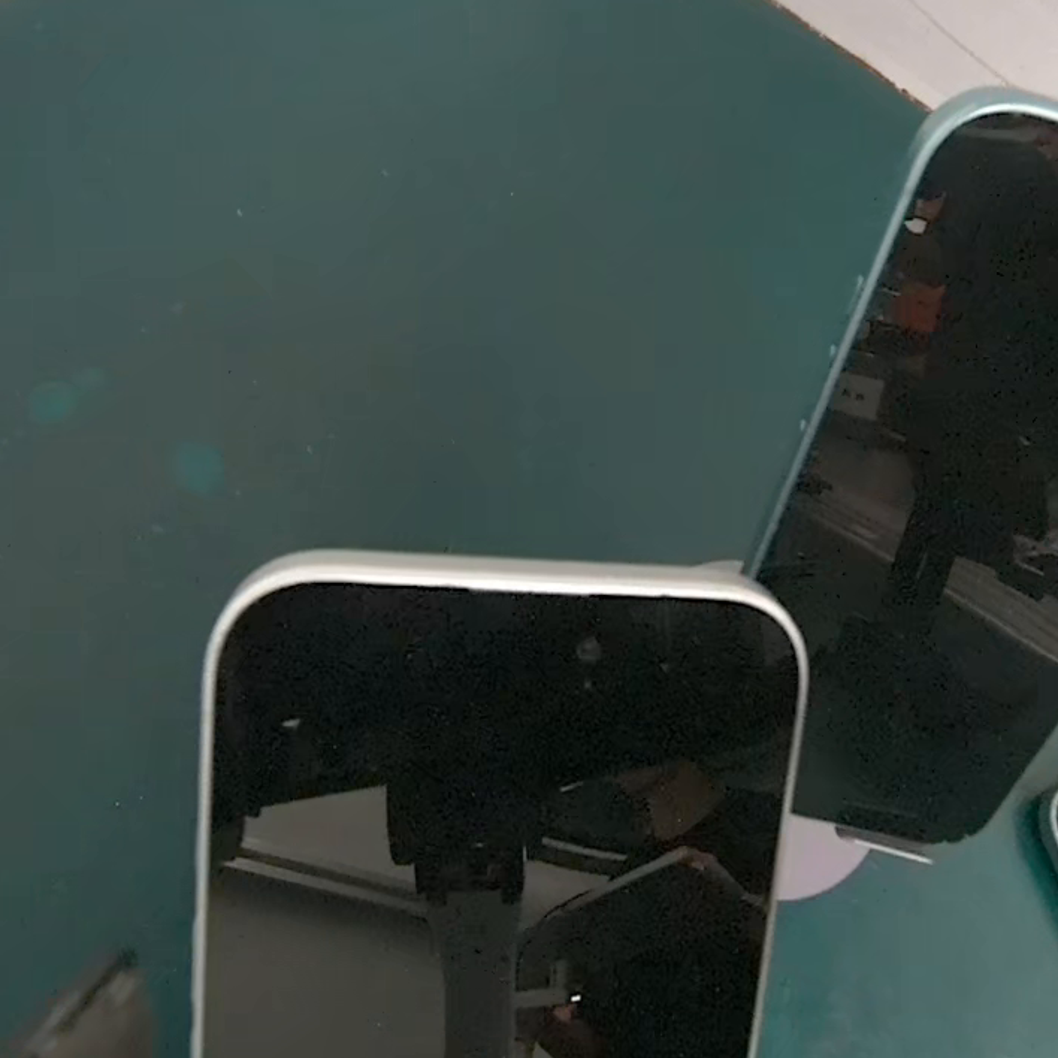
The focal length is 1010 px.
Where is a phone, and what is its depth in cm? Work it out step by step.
Pixel: (499, 746)
Edges: (196, 958), (760, 981)
Span in pixels = sqrt((760 - 196)^2 + (981 - 958)^2) = 564 px
True span ≈ 6.9 cm
Depth = focal length * true span / span in pixels = 1010 * 6.9 / 564 = 12.4 cm
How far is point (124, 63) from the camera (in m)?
0.338
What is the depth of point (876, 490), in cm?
16.8
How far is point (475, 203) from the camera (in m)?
0.341
